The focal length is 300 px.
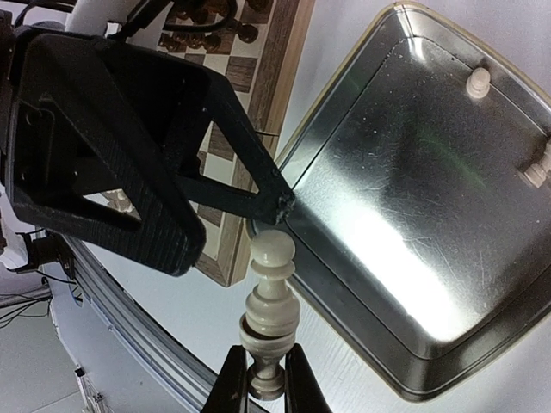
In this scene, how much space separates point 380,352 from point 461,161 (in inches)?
5.46

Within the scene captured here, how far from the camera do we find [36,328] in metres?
1.141

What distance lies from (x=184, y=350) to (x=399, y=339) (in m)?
0.295

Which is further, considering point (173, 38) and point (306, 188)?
point (173, 38)

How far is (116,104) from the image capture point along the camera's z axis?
2.72 inches

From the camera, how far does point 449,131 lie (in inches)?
6.57

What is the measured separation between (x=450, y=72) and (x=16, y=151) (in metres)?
0.234

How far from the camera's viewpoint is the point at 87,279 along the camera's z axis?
1.677ft

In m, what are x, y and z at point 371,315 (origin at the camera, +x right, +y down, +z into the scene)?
(0.078, 0.082, 0.206)

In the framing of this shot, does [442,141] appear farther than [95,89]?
Yes

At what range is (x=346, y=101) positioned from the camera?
18.8cm

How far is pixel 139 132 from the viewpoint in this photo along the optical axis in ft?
0.230

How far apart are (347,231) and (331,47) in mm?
143

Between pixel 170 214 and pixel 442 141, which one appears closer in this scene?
pixel 170 214

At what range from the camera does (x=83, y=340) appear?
0.629 metres

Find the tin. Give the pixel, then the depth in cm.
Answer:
(413, 216), 18.9 cm

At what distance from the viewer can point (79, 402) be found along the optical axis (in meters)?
1.295

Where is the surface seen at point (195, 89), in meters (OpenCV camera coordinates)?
(-0.034, -0.055, 0.127)
